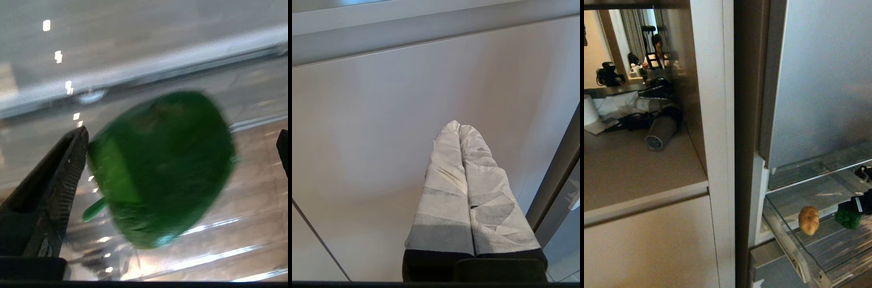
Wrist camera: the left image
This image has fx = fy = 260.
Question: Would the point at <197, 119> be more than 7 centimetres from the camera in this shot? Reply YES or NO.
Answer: YES

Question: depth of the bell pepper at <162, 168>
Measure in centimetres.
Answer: roughly 11.8 centimetres

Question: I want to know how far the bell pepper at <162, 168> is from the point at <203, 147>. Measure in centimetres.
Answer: roughly 2.2 centimetres

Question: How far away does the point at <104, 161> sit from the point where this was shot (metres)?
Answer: roughly 0.124 metres

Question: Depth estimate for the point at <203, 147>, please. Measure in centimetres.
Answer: roughly 12.1 centimetres

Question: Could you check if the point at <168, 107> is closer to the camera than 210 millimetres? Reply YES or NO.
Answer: YES

